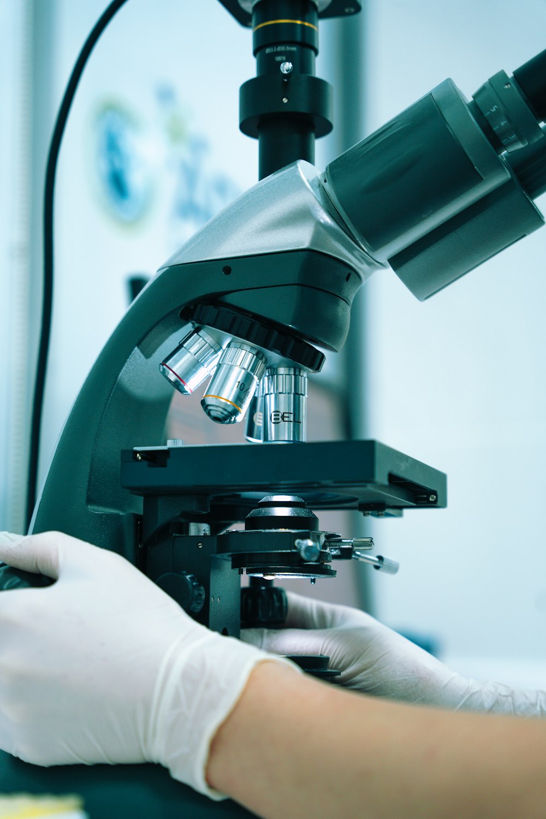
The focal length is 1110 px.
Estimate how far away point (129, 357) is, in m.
0.51
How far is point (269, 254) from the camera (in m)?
0.49
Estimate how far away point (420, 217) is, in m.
0.47
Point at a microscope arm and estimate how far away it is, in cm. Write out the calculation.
Pixel: (214, 267)
Opposite edges: (31, 529), (326, 198)
Size in pixels = sqrt((326 - 31)^2 + (529 - 198)^2) = 443 px
Real size: about 19.6 cm
Depth = focal length * real size / size in pixels = 1110 * 19.6 / 443 = 49.1 cm
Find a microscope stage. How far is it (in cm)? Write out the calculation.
Pixel: (288, 475)
Opposite edges: (121, 468), (445, 482)
Size in pixels = sqrt((445 - 121)^2 + (482 - 468)^2) = 324 px
Real size: about 13.1 cm
Depth = focal length * real size / size in pixels = 1110 * 13.1 / 324 = 44.9 cm
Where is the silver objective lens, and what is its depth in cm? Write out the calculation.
Pixel: (233, 383)
Opposite edges: (216, 422), (250, 345)
Size in pixels = sqrt((250 - 216)^2 + (422 - 345)^2) = 84 px
Real size: about 3.5 cm
Depth = focal length * real size / size in pixels = 1110 * 3.5 / 84 = 46.2 cm
